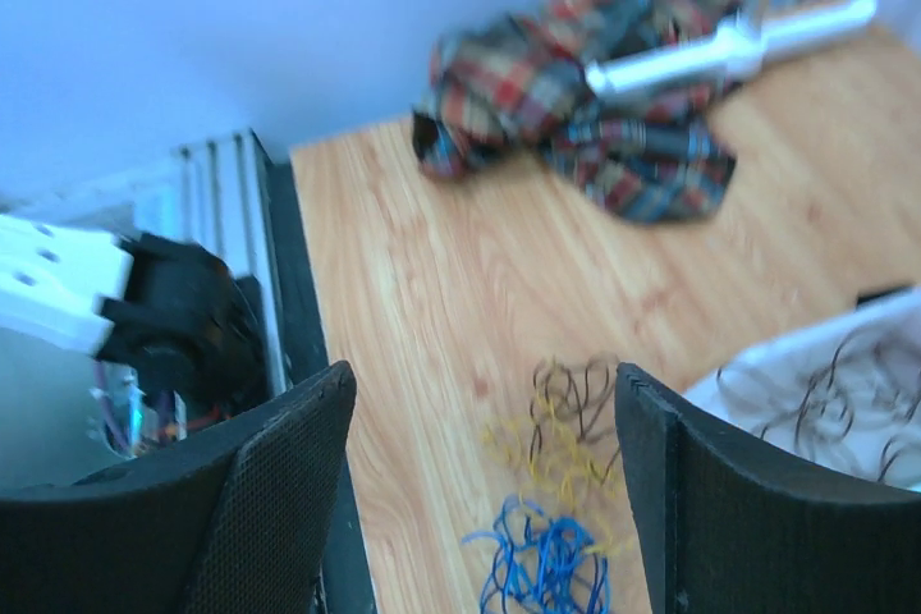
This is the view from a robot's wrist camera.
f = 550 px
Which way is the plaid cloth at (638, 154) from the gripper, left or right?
Right.
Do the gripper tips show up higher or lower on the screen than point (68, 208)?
Lower.
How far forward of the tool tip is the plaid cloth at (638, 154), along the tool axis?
About 0.354 m.
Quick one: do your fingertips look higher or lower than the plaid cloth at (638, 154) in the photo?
Lower.
